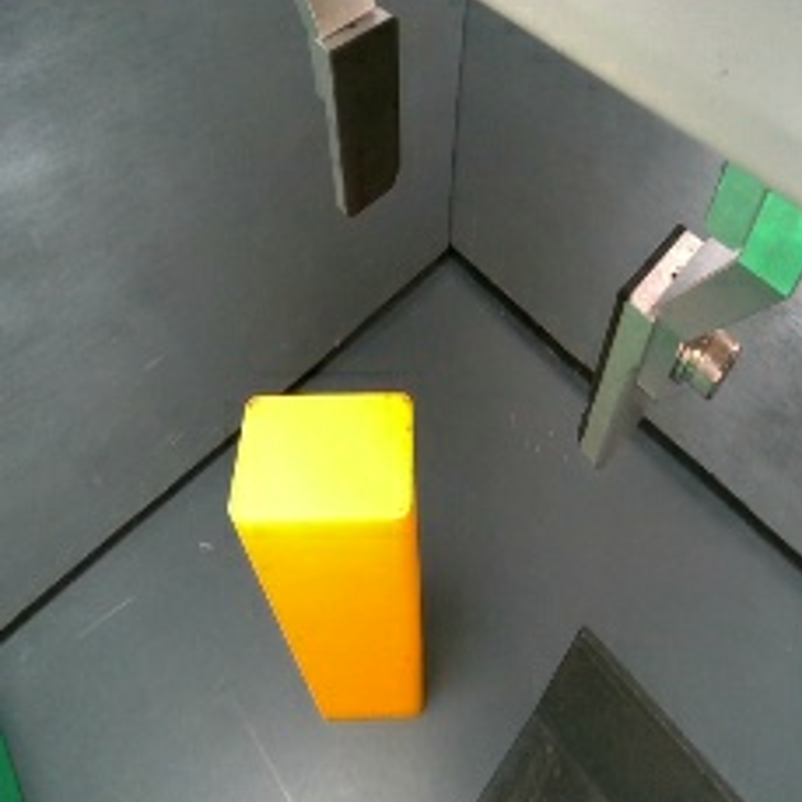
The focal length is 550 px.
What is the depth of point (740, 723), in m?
0.27
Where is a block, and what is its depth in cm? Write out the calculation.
Position in the image: (323, 492)
Endpoints: (249, 561), (417, 553)
Apparent size = √((417 − 249)² + (561 − 553)²) = 168 px
Real size ≈ 4.9 cm
Depth = focal length × real size ÷ apparent size = 550 × 4.9 ÷ 168 = 16.0 cm
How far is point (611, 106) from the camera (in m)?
0.27
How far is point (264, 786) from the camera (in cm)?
25.1
